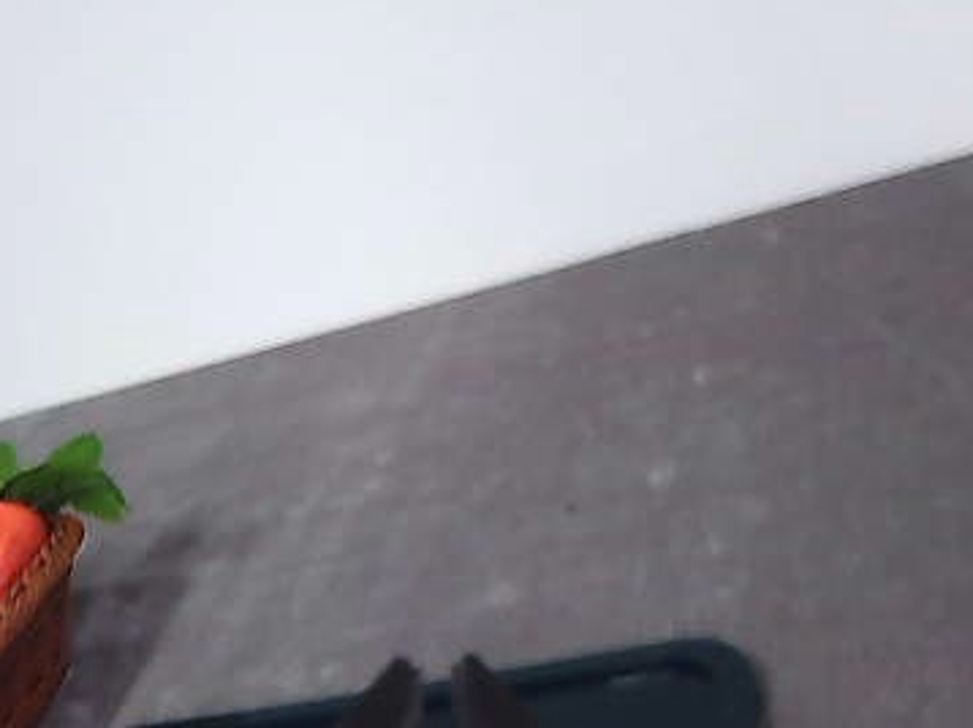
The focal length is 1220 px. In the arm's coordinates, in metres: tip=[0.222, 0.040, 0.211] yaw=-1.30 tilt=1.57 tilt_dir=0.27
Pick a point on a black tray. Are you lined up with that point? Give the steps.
Black tray: pixel (664, 721)
Going straight down, the gripper lands: below the image
Error right in the image ~ 0.005 m
Error up in the image ~ 0.221 m
Image right, in the arm's axes = (cos(yaw), sin(yaw)) = (cos(-1.30), sin(-1.30)) = (0.267, -0.964)
Image up, in the arm's axes = (-sin(yaw), cos(yaw)) = (0.964, 0.267)
Move = error right * image right + error up * image up = 0.005 * (0.267, -0.964) + 0.221 * (0.964, 0.267) = (0.214, 0.054) m
Target = tip + move = (0.222, 0.040) + (0.214, 0.054) = (0.436, 0.094) m
Length of the move = sqrt(0.214**2 + 0.054**2) = 0.221 m
Lined up (within 0.02 m)? 0.221 >= 0.02, so no
